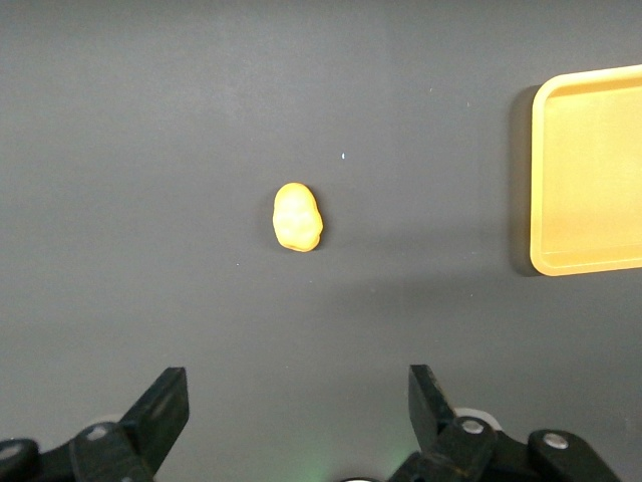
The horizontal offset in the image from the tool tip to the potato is 25 millimetres left.
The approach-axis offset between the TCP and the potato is 349 millimetres.
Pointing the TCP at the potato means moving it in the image up.
